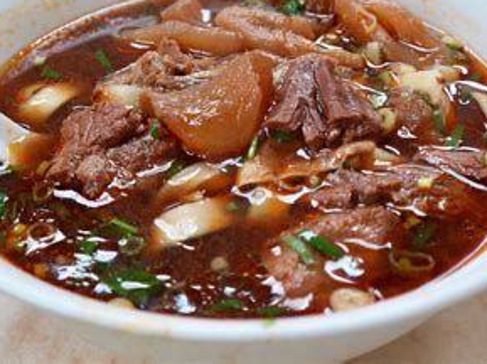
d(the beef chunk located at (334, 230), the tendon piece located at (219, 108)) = 5.7 cm
